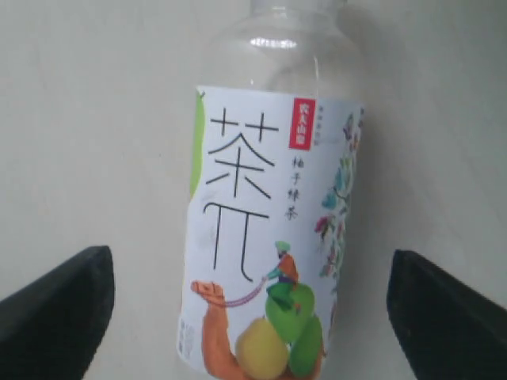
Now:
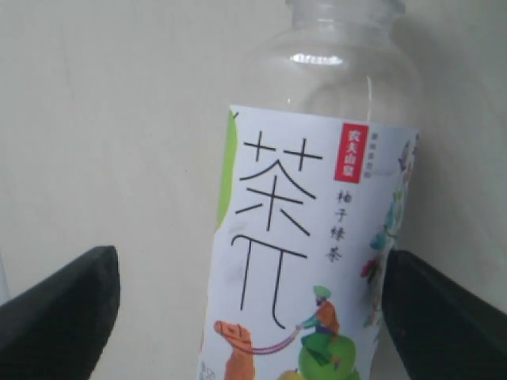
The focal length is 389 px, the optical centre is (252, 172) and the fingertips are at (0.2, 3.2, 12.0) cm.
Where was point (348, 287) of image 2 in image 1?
[304, 241]
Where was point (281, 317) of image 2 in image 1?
[249, 272]
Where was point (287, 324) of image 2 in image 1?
[254, 277]
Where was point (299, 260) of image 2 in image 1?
[262, 220]
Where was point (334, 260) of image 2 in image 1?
[292, 218]
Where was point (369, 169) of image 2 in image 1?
[318, 137]
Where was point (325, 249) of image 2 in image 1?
[284, 209]
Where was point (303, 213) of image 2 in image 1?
[264, 179]
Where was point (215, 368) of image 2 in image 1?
[193, 324]
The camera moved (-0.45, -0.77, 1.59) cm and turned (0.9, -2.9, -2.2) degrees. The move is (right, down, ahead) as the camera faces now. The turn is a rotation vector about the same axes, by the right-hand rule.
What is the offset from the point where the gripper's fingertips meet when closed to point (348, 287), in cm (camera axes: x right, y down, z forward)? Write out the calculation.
Match in image 1: (304, 241)
Lens distortion: small
Corrected for the turn = (304, 241) rotated by (-0.9, 2.9, 2.2) degrees = (322, 250)
Shift in y = 250 - 287 = -37 px
Pixels from centre = 250 - 172 = 78 px
Depth = (focal length * move down - pixels from centre * move ahead) / shift = (389 * (-0.77) - 78 * 1.59) / (-37) = (-299.53 - 124.02) / (-37) = -423.55 / (-37) = 11.4 cm
Right of the camera = (x - centre x) * depth / focal length = (348 - 252) * 11.4 / 389 = 2.8 cm
Down from the camera = (y - centre y) * depth / focal length = (287 - 172) * 11.4 / 389 = 3.4 cm
From the fingertips = (right, down, depth) - fingertips = (2.8, 3.4, 11.4) - (0.2, 3.2, 12.0) = (2.6, 0.2, -0.6) cm
Would the fingertips close on that exact spot? maybe
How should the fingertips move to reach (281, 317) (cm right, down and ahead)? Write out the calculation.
Match in image 1: (249, 272)
Lens distortion: small
Corrected for the turn = (249, 272) rotated by (-0.9, 2.9, 2.2) degrees = (265, 279)
Shift in y = 279 - 317 = -38 px
Pixels from centre = 279 - 172 = 107 px
Depth = (focal length * move down - pixels from centre * move ahead) / shift = (389 * (-0.77) - 107 * 1.59) / (-38) = (-299.53 - 170.13) / (-38) = -469.66 / (-38) = 12.4 cm
Right of the camera = (x - centre x) * depth / focal length = (281 - 252) * 12.4 / 389 = 0.9 cm
Down from the camera = (y - centre y) * depth / focal length = (317 - 172) * 12.4 / 389 = 4.6 cm
From the fingertips = (right, down, depth) - fingertips = (0.9, 4.6, 12.4) - (0.2, 3.2, 12.0) = (0.7, 1.4, 0.4) cm
Would the fingertips close on that exact spot? maybe
